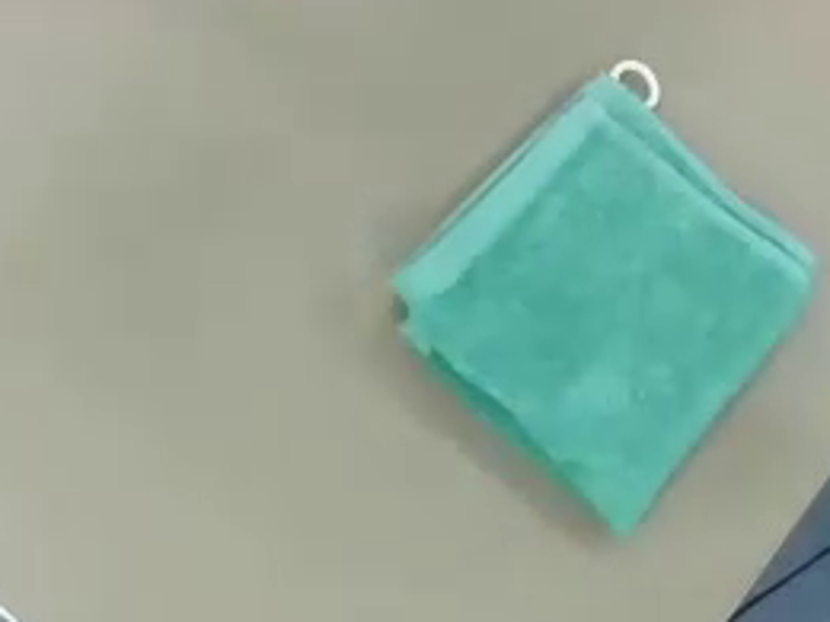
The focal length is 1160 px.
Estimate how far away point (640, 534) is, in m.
0.61
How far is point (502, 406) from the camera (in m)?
0.57
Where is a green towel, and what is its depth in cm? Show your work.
Pixel: (604, 291)
Opposite edges: (484, 187), (725, 405)
Size in pixels = sqrt((725 - 484)**2 + (405 - 187)**2) = 325 px
Real size ~ 16.8 cm
Distance from the camera = focal length * real size / size in pixels = 1160 * 16.8 / 325 = 60.0 cm
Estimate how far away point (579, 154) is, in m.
0.60
